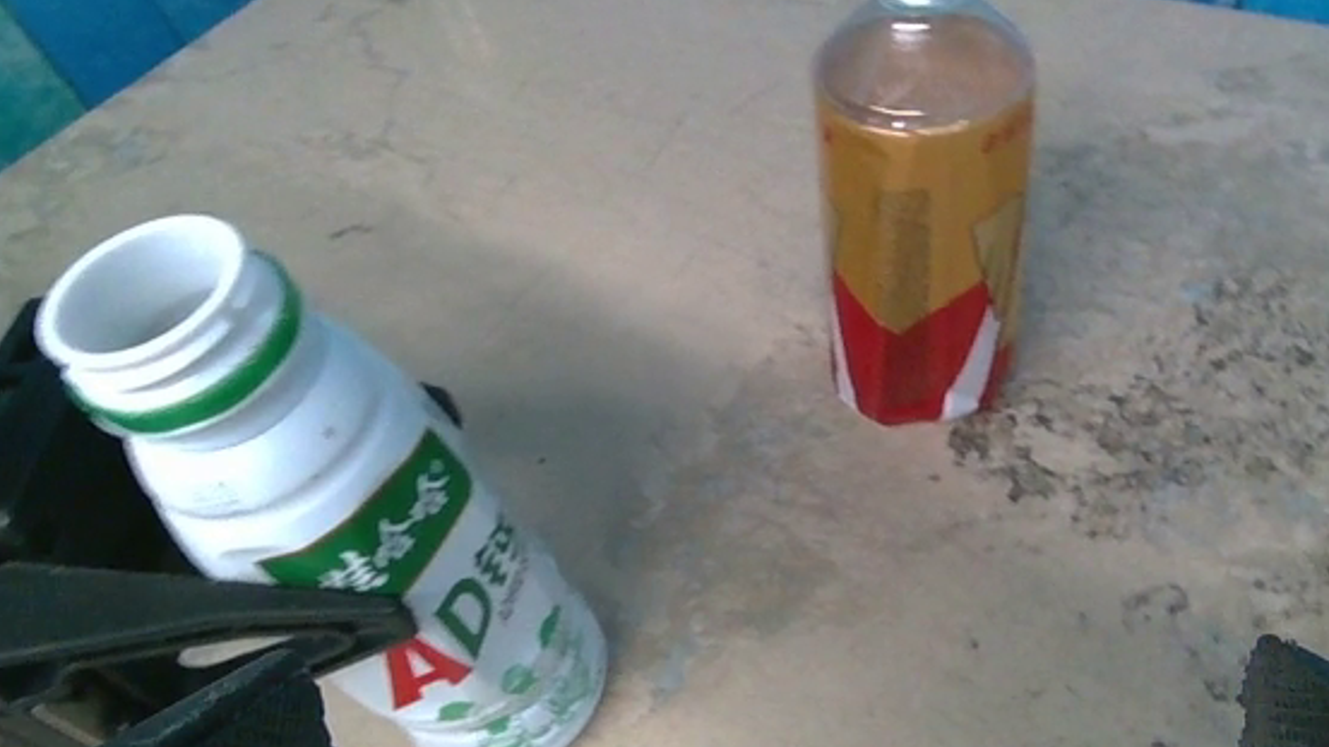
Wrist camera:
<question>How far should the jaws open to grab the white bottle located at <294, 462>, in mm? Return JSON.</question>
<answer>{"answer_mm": 51}</answer>
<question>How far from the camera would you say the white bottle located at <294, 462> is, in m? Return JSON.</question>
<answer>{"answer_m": 0.179}</answer>
